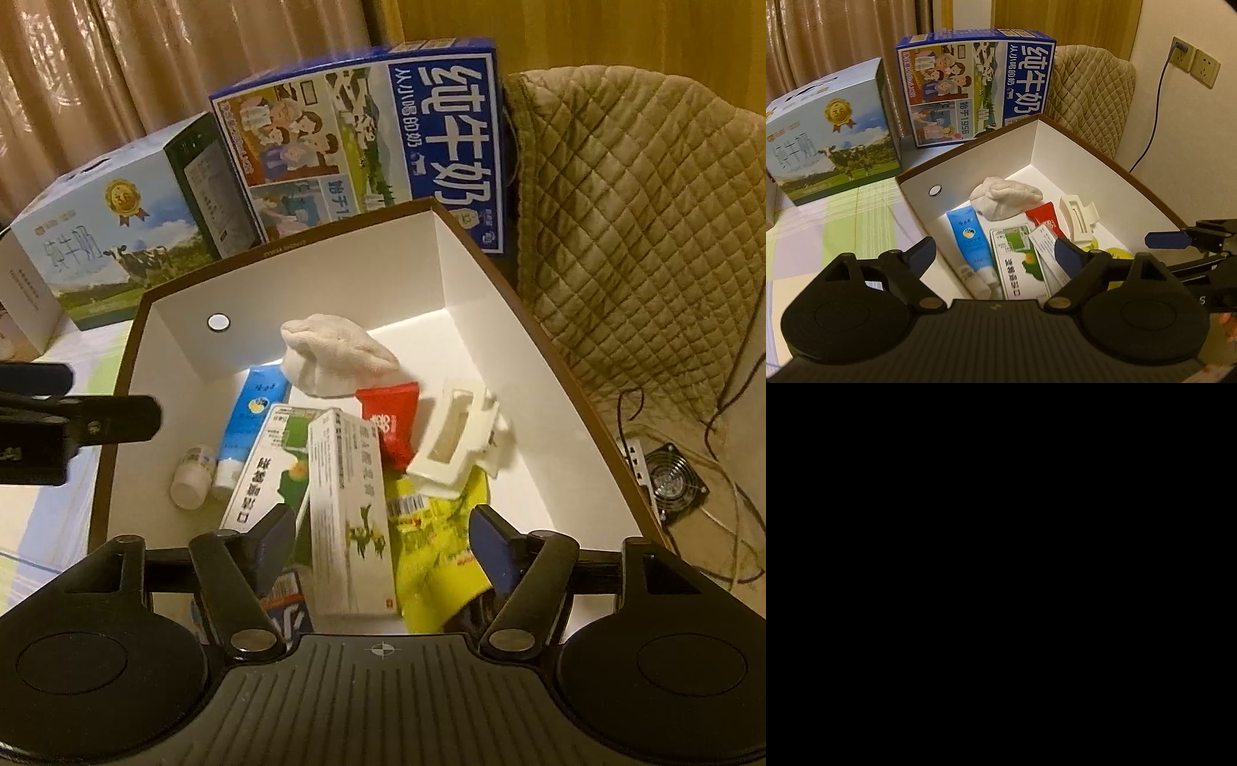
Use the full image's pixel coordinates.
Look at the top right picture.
Q1. If I drew a straight line from the white storage box at (1033, 147) to the blue tube at (969, 238), how long would it be?
A) 353 mm
B) 630 mm
C) 197 mm
D) 110 mm
A1. C

Q2. How far does the camera sit from pixel (1004, 109)?
A) 103 mm
B) 206 mm
C) 410 mm
D) 819 mm
A2. C

Q3. Please tell me the depth of the blue tube at (969, 238) as seen from the camera.
A) 121 mm
B) 77 mm
C) 301 mm
D) 191 mm
A3. C

Q4. How far off is pixel (1143, 207) from pixel (1004, 109)?
A) 149 mm
B) 73 mm
C) 617 mm
D) 303 mm
A4. D

